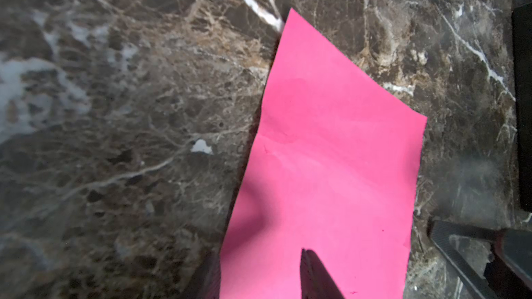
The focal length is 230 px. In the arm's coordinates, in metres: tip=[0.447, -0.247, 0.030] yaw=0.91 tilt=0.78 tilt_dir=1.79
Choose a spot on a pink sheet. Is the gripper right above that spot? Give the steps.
Pink sheet: at (327, 194)
Spot straight below the gripper: (245, 251)
Offset right in the picture ≈ 0.053 m
Offset up in the picture ≈ 0.018 m
Picture right, in the arm's axes = (cos(yaw), sin(yaw)) = (cos(0.91), sin(0.91)) = (0.614, 0.790)
Picture up, in the arm's axes = (-sin(yaw), cos(yaw)) = (-0.790, 0.614)
Move = offset right × picture right + offset up × picture up = 0.053 × (0.614, 0.790) + 0.018 × (-0.790, 0.614) = (0.018, 0.053) m
Target = tip + move = (0.447, -0.247) + (0.018, 0.053) = (0.465, -0.194) m
Length of the move = √(0.018² + 0.053²) = 0.056 m
Lined up (within 0.02 m)? 0.056 ≥ 0.02, so no
